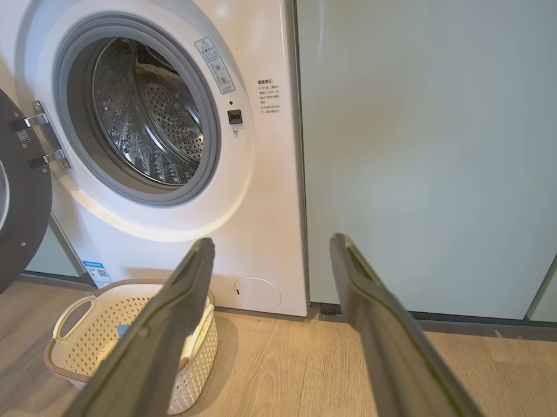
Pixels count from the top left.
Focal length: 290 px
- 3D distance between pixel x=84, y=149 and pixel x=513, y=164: 74.9 cm.
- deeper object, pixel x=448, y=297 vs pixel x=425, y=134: Pixel x=448, y=297.
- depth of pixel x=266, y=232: 55.6 cm.
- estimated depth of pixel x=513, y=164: 40.2 cm.
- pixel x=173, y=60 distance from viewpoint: 43.5 cm.
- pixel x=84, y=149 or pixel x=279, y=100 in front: Pixel x=279, y=100.
